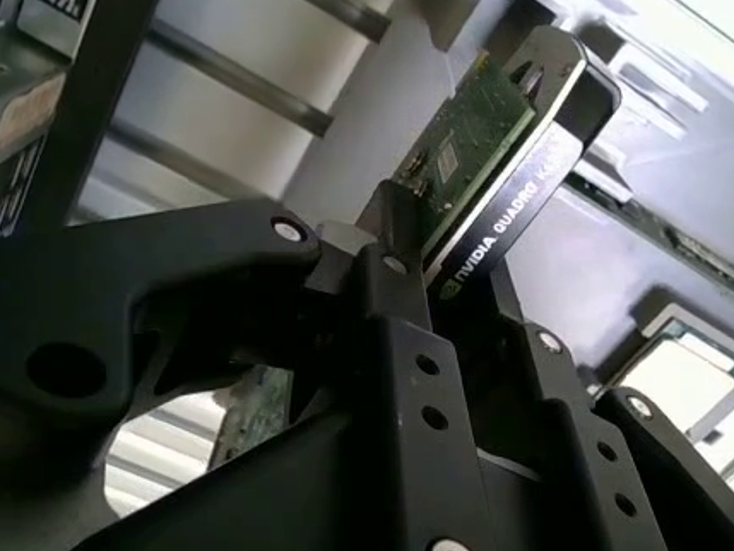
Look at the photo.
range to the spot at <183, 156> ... 24.9 cm
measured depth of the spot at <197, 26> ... 22.5 cm
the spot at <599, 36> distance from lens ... 20.6 cm
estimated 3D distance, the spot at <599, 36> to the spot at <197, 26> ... 13.0 cm
